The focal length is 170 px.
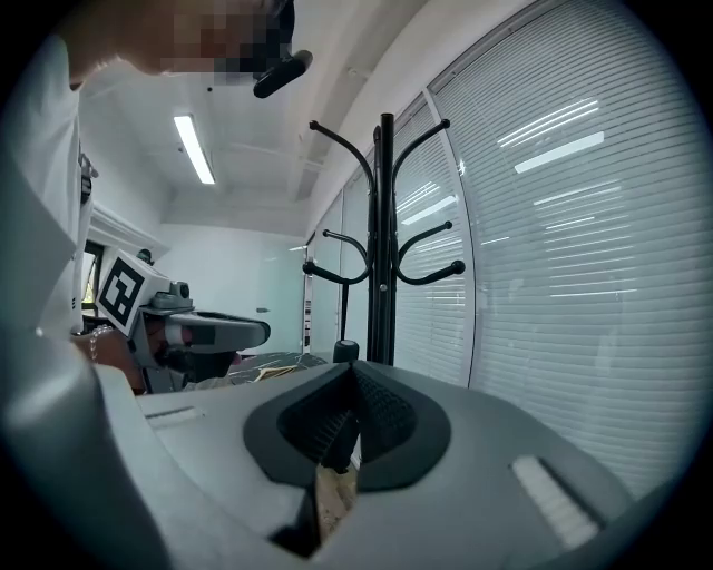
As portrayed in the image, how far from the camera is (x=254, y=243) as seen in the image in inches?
119.37

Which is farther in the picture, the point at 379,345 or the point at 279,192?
the point at 279,192

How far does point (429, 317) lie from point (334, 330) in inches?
42.01

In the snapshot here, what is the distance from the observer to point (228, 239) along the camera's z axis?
2828 millimetres

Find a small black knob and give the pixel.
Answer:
(347, 352)

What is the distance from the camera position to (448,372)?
20.99 inches

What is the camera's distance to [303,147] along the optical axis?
2191 mm

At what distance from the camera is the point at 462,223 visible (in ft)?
1.716

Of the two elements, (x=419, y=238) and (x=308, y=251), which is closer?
(x=419, y=238)

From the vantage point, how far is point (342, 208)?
1659mm

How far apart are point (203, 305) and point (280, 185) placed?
9.214 feet

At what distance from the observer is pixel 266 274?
10.107 ft

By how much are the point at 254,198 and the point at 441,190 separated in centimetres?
380.9

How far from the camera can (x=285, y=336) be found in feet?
10.214

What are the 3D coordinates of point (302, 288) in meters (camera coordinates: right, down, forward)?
(-1.083, 0.136, 3.338)

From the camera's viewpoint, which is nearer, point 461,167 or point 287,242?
point 461,167

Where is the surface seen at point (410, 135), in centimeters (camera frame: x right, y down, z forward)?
(31.5, -84.5, 75.8)

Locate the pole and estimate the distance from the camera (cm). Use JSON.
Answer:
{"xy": [387, 234], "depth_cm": 28.9}

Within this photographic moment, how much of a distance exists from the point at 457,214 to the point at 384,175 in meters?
0.490
